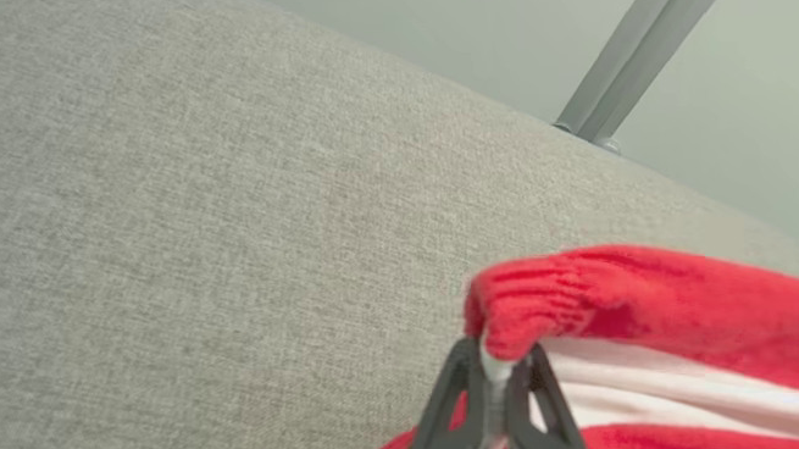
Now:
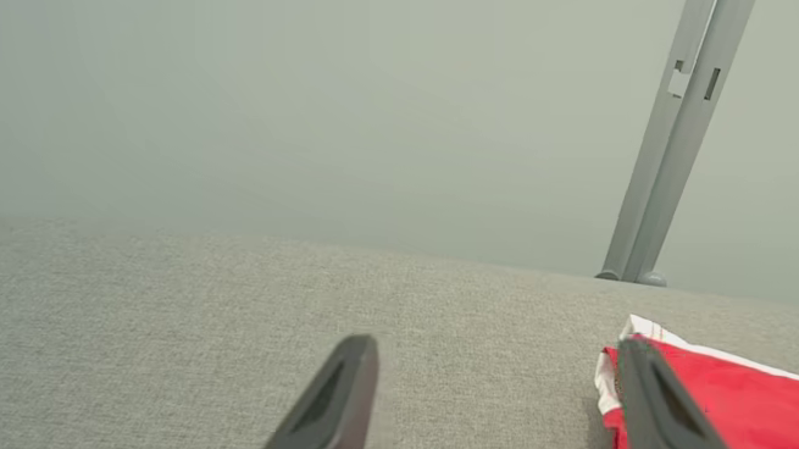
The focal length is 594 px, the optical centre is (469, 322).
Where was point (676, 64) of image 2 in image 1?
out of view
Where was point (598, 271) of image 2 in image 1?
[552, 120]
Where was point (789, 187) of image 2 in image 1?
[788, 80]
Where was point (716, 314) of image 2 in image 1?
[703, 216]
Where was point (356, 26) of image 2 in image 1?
out of view
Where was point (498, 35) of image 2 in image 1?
out of view
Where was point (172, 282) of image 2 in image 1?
out of view
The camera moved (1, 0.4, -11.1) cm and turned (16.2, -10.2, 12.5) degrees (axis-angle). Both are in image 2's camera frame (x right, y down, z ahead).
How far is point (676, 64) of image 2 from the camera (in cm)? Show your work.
In image 1: out of view, so can't triangulate
Estimated depth: about 65.6 cm
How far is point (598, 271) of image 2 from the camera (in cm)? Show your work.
In image 1: (552, 120)
Lens distortion: small
Without the rotation = (552, 120) rotated by (-16.2, 10.2, -12.5) degrees = (628, 267)
Disparity in x = 628 - 598 = 30 px
Pixels from centre = 628 - 469 = 159 px
Depth = (focal length * move right - pixels from centre * move ahead) / disparity = (594 * 1 - 159 * (-11.1)) / 30 = (594 - (-1764.9)) / 30 = 2358.9 / 30 = 78.6 cm
